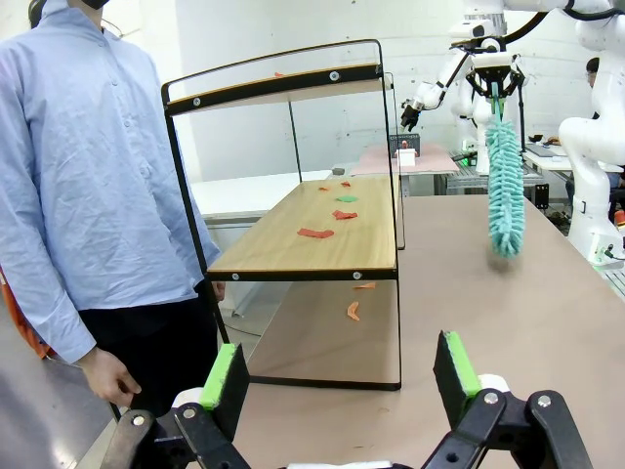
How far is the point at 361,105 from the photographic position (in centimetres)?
330.3

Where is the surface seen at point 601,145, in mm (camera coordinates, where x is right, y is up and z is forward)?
(722, 239, 651)

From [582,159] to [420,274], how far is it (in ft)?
1.993

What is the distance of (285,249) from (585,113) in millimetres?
3855

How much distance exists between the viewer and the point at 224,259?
15.40 inches

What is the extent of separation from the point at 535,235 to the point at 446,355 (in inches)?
29.08

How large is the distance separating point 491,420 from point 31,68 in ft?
2.146

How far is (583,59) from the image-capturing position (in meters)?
2.477

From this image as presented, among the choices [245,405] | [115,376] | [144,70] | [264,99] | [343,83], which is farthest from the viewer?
[144,70]

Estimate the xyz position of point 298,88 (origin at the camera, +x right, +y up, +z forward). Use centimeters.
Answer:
(-1.2, 12.7, 27.8)

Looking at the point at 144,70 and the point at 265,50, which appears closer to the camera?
the point at 144,70

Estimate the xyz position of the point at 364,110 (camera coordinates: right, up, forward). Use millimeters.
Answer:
(514, 1281, 3322)

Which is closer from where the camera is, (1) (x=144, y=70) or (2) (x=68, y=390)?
(1) (x=144, y=70)

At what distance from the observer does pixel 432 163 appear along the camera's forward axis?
6.280 ft

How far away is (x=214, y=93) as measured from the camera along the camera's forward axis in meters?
0.295

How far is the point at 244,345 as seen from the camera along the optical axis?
1.829 meters

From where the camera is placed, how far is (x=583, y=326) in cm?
39.9

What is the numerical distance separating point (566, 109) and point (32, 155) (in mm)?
3953

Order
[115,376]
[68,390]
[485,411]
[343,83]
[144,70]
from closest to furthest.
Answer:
[485,411], [343,83], [115,376], [144,70], [68,390]

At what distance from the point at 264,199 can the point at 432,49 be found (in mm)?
2707

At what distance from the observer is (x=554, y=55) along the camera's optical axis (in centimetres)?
255.9

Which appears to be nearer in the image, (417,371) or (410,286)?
(417,371)

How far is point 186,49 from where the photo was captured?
1741 millimetres
